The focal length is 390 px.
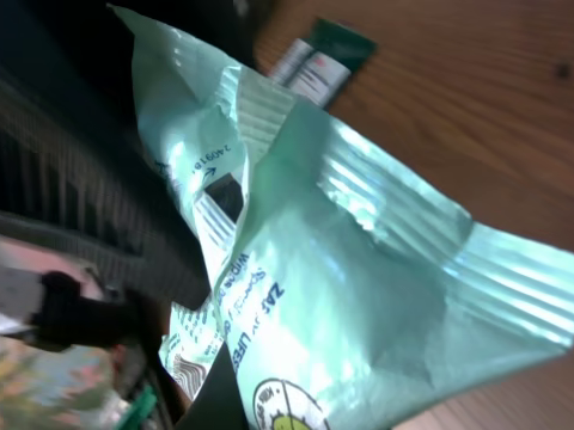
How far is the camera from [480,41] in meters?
0.343

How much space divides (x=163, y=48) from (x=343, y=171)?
0.055 metres

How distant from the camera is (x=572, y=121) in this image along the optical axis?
273 millimetres

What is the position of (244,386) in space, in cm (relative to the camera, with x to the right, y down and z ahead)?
(-0.7, 2.8, 6.3)

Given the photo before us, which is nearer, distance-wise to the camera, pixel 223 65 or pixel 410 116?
pixel 223 65

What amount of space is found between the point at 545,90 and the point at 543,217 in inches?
3.93

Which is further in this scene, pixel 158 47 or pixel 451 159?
pixel 451 159

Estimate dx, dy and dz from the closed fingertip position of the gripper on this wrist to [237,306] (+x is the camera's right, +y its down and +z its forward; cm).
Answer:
(-0.4, -1.8, -2.4)

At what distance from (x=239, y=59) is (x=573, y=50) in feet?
0.986

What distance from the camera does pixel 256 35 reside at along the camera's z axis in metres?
0.624

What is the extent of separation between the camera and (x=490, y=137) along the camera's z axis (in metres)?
0.307

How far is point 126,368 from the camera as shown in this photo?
19.91 inches

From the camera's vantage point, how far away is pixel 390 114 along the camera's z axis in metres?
0.382

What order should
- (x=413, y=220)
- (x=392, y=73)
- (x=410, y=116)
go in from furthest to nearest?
(x=392, y=73) > (x=410, y=116) > (x=413, y=220)

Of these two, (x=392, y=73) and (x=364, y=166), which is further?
(x=392, y=73)

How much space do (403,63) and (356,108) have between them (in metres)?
0.061

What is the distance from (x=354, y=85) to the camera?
43.0cm

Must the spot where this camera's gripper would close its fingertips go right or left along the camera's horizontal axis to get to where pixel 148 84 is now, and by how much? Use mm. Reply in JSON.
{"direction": "left", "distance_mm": 31}

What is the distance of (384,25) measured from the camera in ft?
1.414

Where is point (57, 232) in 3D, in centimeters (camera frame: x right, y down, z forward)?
(-4.7, 0.4, 7.7)

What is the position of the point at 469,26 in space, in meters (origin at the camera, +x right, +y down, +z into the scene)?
(0.164, -0.170, 0.356)

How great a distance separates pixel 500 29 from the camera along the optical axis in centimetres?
33.4

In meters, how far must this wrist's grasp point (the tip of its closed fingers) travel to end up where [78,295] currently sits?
0.506

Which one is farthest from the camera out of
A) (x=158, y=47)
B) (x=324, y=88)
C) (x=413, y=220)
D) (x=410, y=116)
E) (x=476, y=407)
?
(x=324, y=88)

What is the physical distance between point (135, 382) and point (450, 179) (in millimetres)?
443

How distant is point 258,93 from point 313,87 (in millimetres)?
392

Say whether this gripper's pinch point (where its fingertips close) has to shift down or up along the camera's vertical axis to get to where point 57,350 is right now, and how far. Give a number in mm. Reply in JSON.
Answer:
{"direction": "down", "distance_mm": 137}
